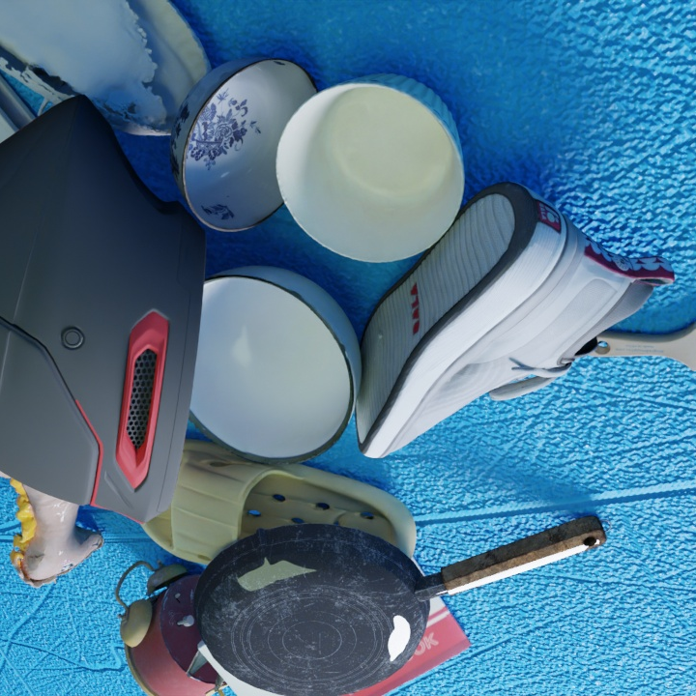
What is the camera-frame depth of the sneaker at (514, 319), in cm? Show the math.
Opposite edges: (359, 450), (599, 246)
Actual size across the line of sight: about 21.2 cm
Size in pixels = sqrt((599 - 359)^2 + (450 - 246)^2) = 315 px
Focal length: about 890 px
Distance = focal length * actual size / size in pixels = 890 * 21.2 / 315 = 59.9 cm
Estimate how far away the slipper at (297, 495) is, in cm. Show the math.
Opposite edges: (172, 498), (413, 553)
Actual size across the line of sight: about 21.1 cm
Size in pixels = sqrt((413 - 172)^2 + (553 - 498)^2) = 247 px
Distance = focal length * actual size / size in pixels = 890 * 21.1 / 247 = 76.0 cm
